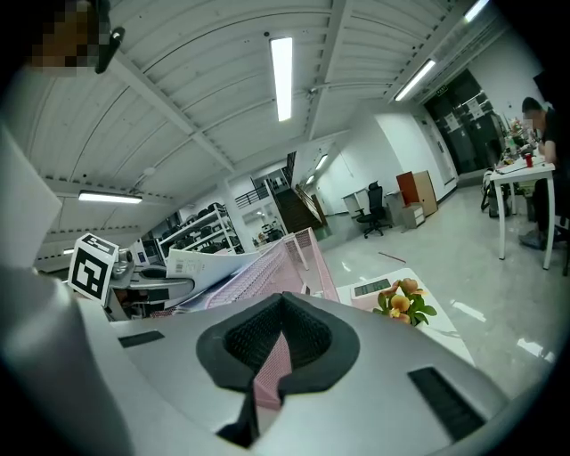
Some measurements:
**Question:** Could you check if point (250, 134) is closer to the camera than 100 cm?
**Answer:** no

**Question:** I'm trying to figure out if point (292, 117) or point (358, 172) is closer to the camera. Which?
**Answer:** point (292, 117)

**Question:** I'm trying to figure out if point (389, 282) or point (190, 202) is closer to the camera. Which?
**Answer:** point (389, 282)

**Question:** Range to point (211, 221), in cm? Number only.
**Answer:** 288

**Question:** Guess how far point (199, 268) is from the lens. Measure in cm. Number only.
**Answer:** 22

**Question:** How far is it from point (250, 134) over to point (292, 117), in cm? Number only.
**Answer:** 89

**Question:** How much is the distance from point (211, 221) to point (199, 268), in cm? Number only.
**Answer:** 308

